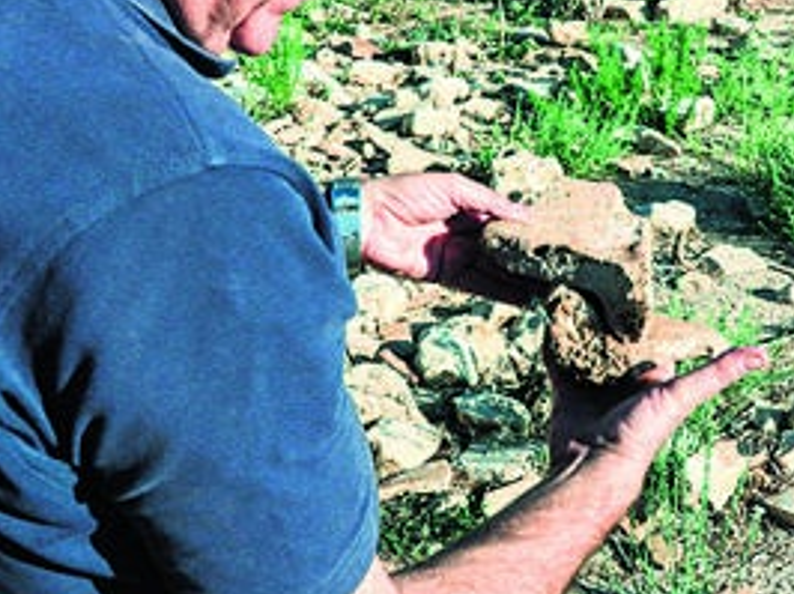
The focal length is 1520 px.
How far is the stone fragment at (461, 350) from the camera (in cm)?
378.1
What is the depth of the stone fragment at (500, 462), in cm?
335.3
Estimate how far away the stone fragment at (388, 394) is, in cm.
363.1
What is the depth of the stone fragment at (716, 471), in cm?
325.4
